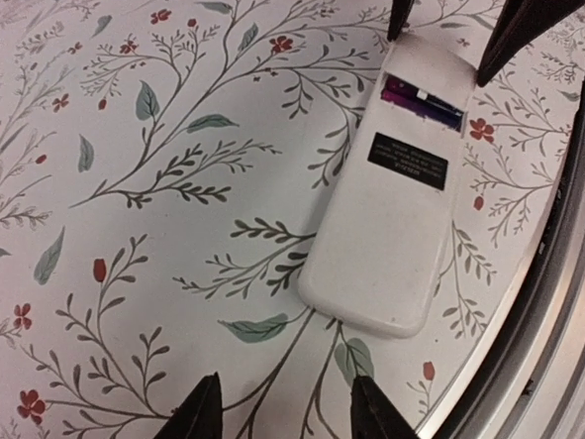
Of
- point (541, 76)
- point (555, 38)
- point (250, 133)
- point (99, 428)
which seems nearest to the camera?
point (99, 428)

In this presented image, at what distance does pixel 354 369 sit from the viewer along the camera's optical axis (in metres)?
0.130

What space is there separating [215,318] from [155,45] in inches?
6.87

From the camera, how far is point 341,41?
0.193 meters

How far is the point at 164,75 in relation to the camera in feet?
0.589

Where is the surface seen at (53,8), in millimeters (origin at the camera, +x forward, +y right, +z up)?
(213, -217, 194)

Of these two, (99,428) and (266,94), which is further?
(266,94)

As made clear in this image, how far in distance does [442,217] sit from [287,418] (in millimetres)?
106

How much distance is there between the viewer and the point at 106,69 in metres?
0.182

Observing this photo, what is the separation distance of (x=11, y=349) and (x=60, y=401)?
4.1 cm

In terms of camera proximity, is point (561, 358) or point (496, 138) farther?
point (496, 138)

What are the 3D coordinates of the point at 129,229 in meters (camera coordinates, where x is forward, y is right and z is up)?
(0.147, -0.077, -0.005)

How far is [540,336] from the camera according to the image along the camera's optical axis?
13.4cm

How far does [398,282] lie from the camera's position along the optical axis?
0.124 metres

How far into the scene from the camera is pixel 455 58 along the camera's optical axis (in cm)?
15.7

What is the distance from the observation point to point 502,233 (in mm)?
152

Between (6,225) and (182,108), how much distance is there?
0.124m

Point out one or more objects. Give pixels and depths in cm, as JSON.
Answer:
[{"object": "flowered cloth", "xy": [122, 235], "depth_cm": 14.6}, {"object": "remote control", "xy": [384, 235], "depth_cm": 13.1}]
